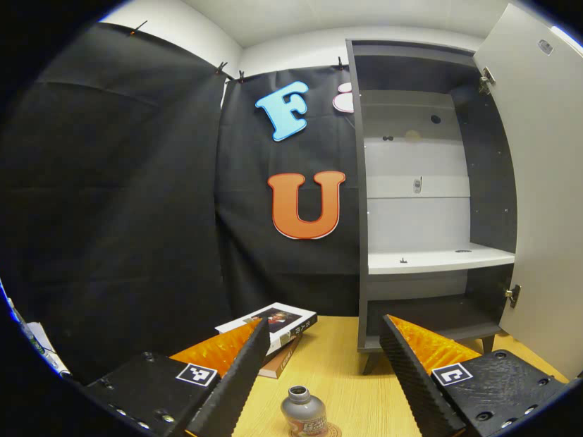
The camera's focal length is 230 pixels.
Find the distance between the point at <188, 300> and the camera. 79.8 centimeters
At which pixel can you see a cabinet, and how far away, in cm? <424, 199>, 57.8 centimeters
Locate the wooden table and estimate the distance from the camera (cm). <347, 382>, 38.3 centimeters
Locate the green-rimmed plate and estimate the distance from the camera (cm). no green-rimmed plate visible
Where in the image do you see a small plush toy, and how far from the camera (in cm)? not in the image
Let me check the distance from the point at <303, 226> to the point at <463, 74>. 81.3 centimeters
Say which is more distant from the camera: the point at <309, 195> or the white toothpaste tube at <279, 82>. not in the image
